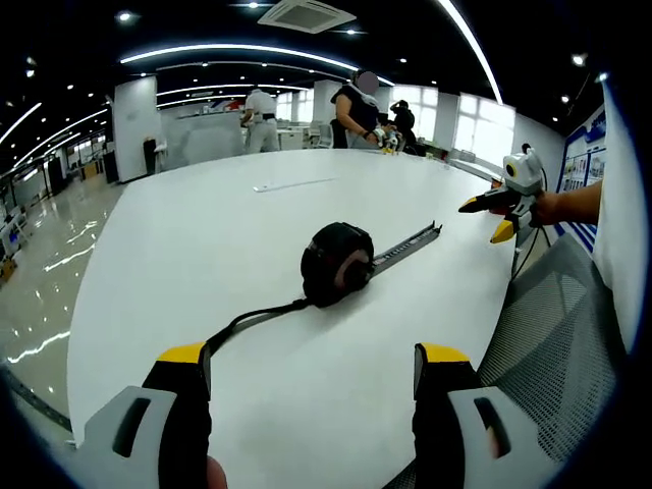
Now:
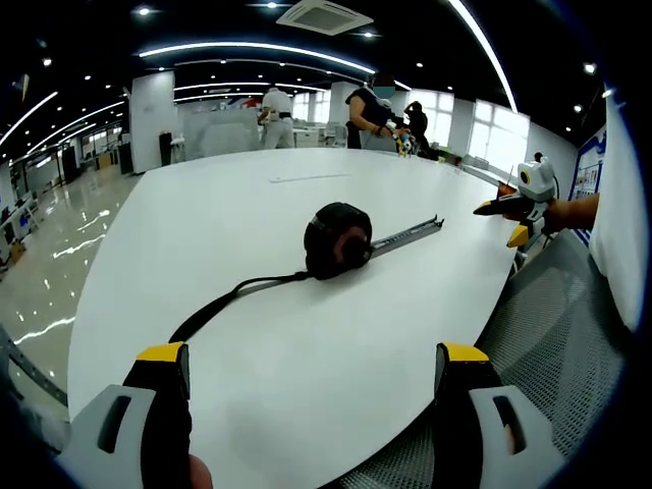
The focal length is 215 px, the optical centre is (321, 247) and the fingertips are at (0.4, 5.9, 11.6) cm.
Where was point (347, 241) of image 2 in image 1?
[349, 266]
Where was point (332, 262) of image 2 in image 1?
[334, 289]
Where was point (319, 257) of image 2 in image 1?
[318, 285]
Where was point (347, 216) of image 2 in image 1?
[349, 240]
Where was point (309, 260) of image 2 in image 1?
[307, 286]
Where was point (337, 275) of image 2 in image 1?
[338, 301]
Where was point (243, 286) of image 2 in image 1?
[239, 321]
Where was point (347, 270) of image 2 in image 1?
[349, 294]
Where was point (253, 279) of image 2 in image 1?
[248, 313]
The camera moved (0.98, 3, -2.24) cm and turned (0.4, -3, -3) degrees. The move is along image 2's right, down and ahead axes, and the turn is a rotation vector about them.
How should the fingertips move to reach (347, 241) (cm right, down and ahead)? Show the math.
Same point in image 1: (349, 266)
Lens distortion: small
Corrected for the turn = (349, 266) rotated by (-0.4, 3, 3) degrees = (359, 269)
Disparity in y = 269 - 241 = 28 px
Pixels from centre = 269 - 247 = 22 px
Depth = (focal length * move down - pixels from centre * move ahead) / disparity = (215 * 3 - 22 * (-2.24)) / 28 = (645 - (-49.28)) / 28 = 694.28 / 28 = 24.8 cm
Right of the camera = (x - centre x) * depth / focal length = (347 - 321) * 24.8 / 215 = 3.0 cm
Down from the camera = (y - centre y) * depth / focal length = (241 - 247) * 24.8 / 215 = -0.7 cm
Offset = (right, down, depth) - fingertips = (3.0, -0.7, 24.8) - (0.4, 5.9, 11.6) = (2.6, -6.6, 13.2) cm
If I closed now, would that point be between the fingertips? no
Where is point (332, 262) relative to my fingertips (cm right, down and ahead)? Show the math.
Same point in image 1: (334, 289)
Lens distortion: small
Corrected for the turn = (334, 289) rotated by (-0.4, 3, 3) degrees = (343, 292)
Disparity in y = 292 - 262 = 30 px
Pixels from centre = 292 - 247 = 45 px
Depth = (focal length * move down - pixels from centre * move ahead) / disparity = (215 * 3 - 45 * (-2.24)) / 30 = (645 - (-100.8)) / 30 = 745.8 / 30 = 24.9 cm
Right of the camera = (x - centre x) * depth / focal length = (332 - 321) * 24.9 / 215 = 1.3 cm
Down from the camera = (y - centre y) * depth / focal length = (262 - 247) * 24.9 / 215 = 1.7 cm
Offset = (right, down, depth) - fingertips = (1.3, 1.7, 24.9) - (0.4, 5.9, 11.6) = (0.9, -4.2, 13.3) cm
If I closed now, would that point be between the fingertips? no
